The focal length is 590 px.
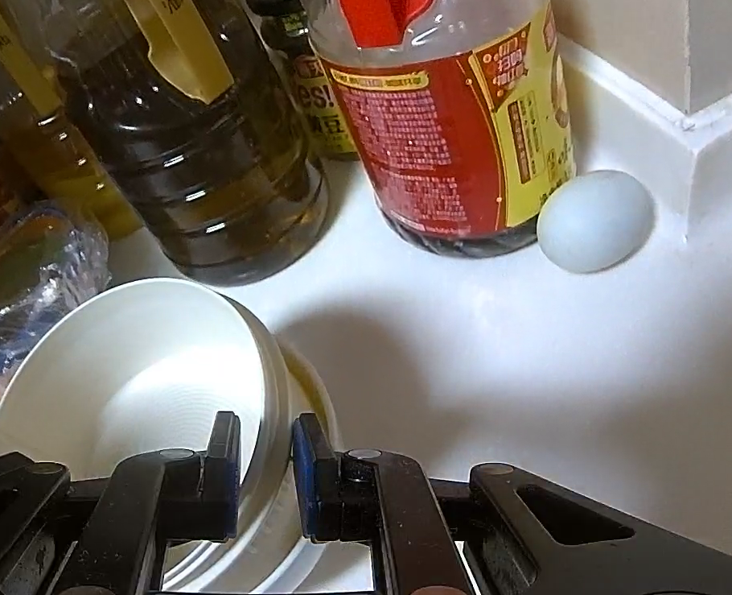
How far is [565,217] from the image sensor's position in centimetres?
26.2

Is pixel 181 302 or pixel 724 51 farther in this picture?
pixel 724 51

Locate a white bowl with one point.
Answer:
[314, 383]

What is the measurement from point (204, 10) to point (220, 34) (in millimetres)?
14

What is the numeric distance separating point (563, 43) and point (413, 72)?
0.137m

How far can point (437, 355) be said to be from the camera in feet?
0.923

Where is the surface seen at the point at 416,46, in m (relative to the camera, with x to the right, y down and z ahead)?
(0.022, -0.094, 0.215)

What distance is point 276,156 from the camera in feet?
1.028

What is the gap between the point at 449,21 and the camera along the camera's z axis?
210 millimetres

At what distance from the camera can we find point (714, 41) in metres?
0.220

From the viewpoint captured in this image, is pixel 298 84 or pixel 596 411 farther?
pixel 298 84

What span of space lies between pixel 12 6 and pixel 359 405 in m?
0.253

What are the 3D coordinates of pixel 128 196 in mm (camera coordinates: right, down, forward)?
(-128, -55, 309)

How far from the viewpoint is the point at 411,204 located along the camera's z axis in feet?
0.939

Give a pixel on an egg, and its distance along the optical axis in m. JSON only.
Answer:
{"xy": [594, 222], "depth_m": 0.260}

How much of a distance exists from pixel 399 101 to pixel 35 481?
200mm

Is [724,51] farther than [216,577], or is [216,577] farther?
[724,51]

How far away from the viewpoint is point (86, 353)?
0.191 m

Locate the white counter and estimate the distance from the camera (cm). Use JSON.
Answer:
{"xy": [544, 370], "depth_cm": 26.0}

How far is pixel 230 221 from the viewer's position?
0.319 meters
